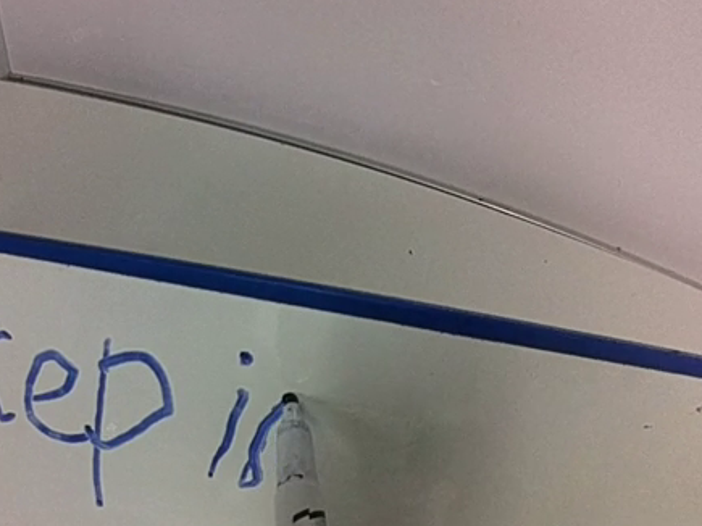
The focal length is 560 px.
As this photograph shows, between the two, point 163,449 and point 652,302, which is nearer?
point 163,449

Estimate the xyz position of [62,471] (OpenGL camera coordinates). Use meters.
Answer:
(-0.087, -0.063, -0.144)

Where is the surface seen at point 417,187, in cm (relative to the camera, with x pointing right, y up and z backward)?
(6.3, 7.2, -52.9)

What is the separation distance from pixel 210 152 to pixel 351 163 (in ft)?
0.462

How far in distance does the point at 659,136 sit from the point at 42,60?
76.7 cm

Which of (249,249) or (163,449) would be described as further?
(249,249)

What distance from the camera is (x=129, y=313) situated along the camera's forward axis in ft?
0.437

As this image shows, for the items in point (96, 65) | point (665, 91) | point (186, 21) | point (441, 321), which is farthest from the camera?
point (96, 65)

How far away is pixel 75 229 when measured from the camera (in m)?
0.433

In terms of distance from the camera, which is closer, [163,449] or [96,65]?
[163,449]

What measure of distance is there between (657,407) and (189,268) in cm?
12.7

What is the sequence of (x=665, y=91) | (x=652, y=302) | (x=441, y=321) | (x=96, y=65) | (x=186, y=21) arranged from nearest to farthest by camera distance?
(x=441, y=321) < (x=665, y=91) < (x=652, y=302) < (x=186, y=21) < (x=96, y=65)

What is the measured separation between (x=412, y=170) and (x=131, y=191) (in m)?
0.283

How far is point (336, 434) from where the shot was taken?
136mm

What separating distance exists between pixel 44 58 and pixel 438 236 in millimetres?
603

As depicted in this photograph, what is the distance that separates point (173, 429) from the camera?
5.45 inches

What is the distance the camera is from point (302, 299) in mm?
130

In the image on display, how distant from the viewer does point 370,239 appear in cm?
46.5

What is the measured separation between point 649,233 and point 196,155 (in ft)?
1.509

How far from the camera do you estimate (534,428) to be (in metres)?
0.133

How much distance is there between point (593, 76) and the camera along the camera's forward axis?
44.3 centimetres

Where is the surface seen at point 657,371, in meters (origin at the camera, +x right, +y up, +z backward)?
(0.081, -0.027, -0.129)

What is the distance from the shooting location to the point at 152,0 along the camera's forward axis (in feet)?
1.831
